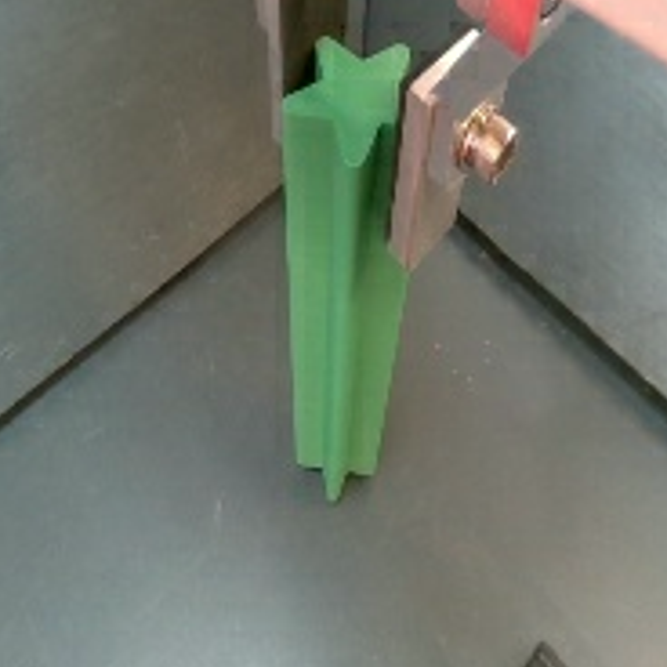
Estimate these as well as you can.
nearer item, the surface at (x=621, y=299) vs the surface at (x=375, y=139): The surface at (x=375, y=139)
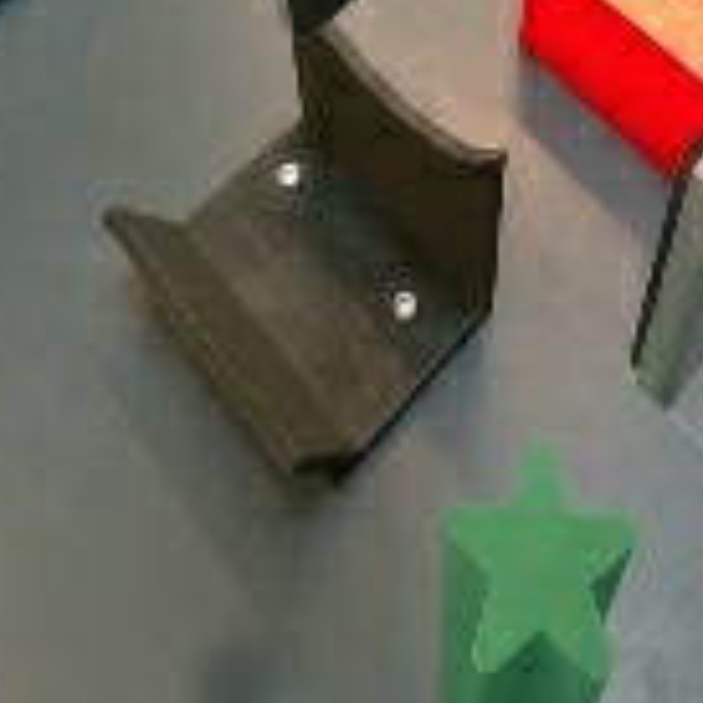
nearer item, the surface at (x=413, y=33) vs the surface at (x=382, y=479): The surface at (x=382, y=479)
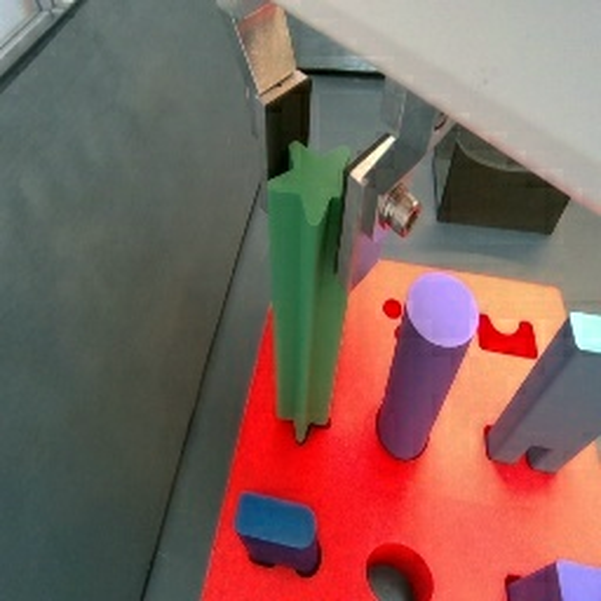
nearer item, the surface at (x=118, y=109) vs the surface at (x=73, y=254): The surface at (x=73, y=254)
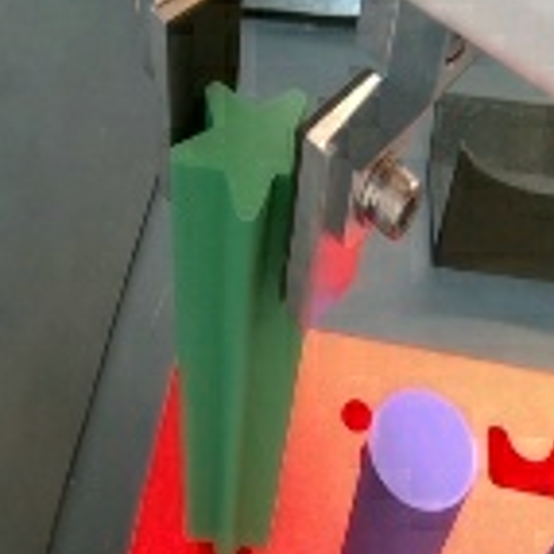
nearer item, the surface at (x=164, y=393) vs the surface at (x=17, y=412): The surface at (x=17, y=412)
